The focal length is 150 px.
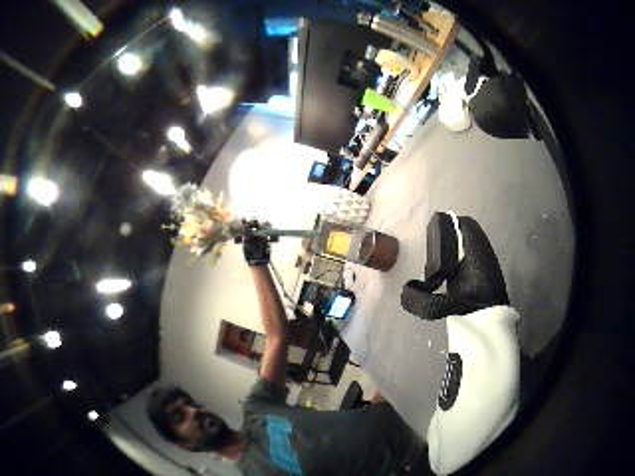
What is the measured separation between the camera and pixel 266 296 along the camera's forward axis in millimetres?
479
